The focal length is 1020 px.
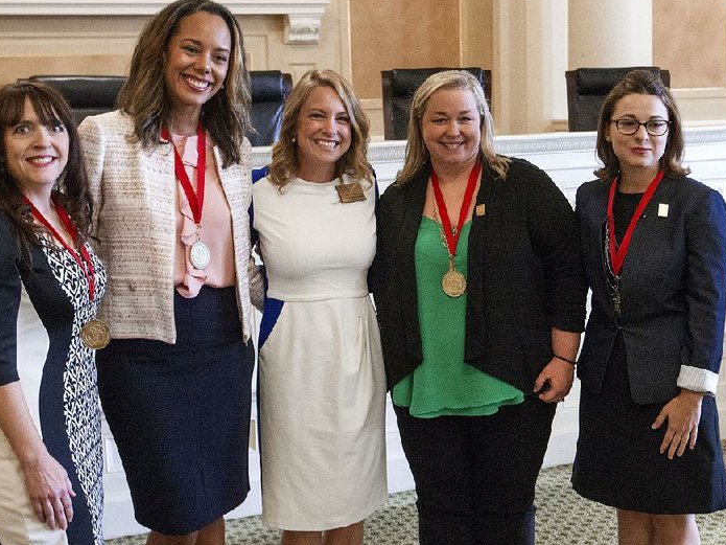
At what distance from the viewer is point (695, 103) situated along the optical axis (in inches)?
279

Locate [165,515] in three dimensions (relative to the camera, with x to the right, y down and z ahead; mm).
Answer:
(-428, 525, 2192)

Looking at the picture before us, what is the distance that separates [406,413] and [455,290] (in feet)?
1.08

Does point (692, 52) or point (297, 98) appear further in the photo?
point (692, 52)

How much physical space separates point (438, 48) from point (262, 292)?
15.7 ft

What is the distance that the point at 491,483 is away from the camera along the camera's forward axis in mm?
2366

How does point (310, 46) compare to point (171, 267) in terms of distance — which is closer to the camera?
point (171, 267)

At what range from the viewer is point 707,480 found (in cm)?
227

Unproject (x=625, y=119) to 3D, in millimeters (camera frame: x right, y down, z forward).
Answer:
(577, -336, 2253)

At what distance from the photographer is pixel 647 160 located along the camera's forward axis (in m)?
2.23

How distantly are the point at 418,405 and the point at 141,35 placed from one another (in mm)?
1016

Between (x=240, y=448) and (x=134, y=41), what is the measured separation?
14.2ft

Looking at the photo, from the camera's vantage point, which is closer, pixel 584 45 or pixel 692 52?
pixel 584 45

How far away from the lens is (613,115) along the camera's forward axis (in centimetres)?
229

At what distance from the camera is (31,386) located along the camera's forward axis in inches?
71.4

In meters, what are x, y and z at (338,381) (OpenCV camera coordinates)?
(-0.06, 0.25, 2.35)

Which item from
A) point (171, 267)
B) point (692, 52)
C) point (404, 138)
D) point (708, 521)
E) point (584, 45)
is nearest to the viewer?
point (171, 267)

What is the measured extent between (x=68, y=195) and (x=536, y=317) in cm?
105

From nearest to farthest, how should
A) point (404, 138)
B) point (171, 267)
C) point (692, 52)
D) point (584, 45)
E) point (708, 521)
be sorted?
point (171, 267) → point (708, 521) → point (404, 138) → point (584, 45) → point (692, 52)

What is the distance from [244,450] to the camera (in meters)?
2.33

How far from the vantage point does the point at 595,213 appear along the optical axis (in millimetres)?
2311

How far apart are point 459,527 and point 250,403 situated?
577 millimetres

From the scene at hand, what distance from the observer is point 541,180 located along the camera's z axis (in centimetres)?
233
